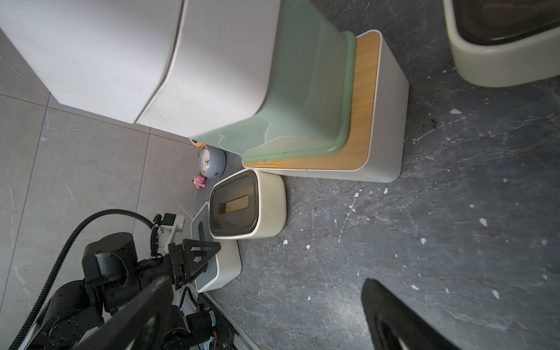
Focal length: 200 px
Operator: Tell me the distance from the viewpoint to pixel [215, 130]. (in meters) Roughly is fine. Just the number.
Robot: 0.20
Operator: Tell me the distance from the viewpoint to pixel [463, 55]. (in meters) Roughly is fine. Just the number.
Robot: 0.16
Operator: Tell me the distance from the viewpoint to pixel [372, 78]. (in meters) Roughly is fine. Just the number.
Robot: 0.18
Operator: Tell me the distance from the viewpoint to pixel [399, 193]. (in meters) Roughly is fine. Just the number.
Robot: 0.23
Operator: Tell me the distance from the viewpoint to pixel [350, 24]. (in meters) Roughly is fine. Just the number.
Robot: 0.32
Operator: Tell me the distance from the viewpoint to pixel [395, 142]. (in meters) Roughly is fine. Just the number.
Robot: 0.22
